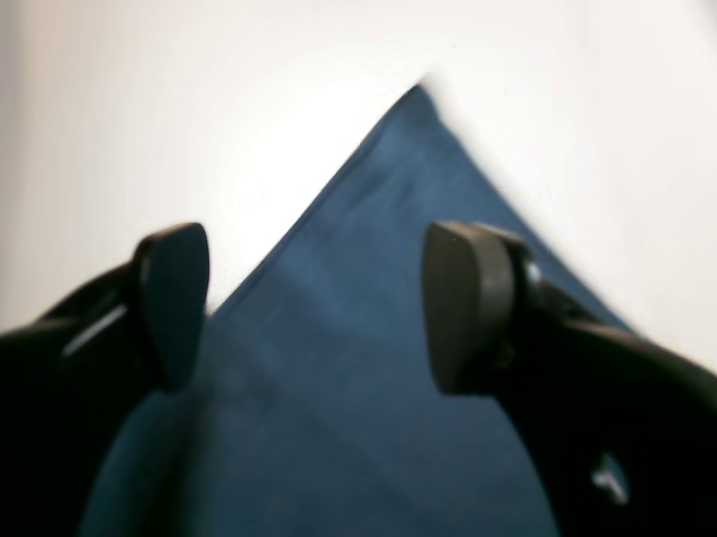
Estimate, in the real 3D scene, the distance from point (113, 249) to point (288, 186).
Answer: 10.3 centimeters
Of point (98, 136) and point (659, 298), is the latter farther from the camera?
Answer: yes
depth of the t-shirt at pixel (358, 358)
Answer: 23.8 centimeters
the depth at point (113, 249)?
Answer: 20.0 centimeters
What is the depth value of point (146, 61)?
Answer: 22.1 centimeters
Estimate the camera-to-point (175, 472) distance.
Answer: 19.5 centimeters
